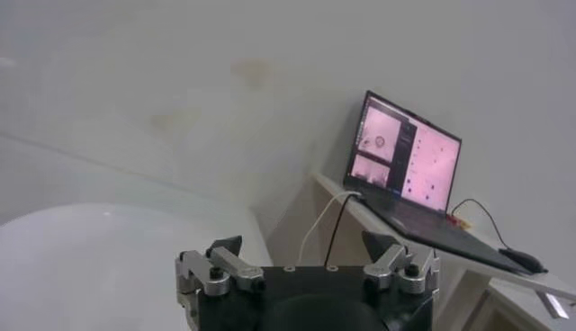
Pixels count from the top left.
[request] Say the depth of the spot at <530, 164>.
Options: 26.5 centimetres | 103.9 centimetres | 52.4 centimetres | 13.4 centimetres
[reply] 103.9 centimetres
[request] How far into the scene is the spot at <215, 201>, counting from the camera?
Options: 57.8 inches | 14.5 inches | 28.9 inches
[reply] 28.9 inches
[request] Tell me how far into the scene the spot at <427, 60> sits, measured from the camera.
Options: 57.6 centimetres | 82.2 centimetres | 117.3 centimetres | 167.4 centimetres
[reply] 82.2 centimetres
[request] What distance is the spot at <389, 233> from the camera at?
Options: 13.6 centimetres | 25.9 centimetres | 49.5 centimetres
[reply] 49.5 centimetres
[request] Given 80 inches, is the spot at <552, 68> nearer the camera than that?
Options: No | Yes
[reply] Yes
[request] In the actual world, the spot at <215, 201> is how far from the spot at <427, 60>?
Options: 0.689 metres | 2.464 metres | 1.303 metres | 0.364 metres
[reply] 0.689 metres
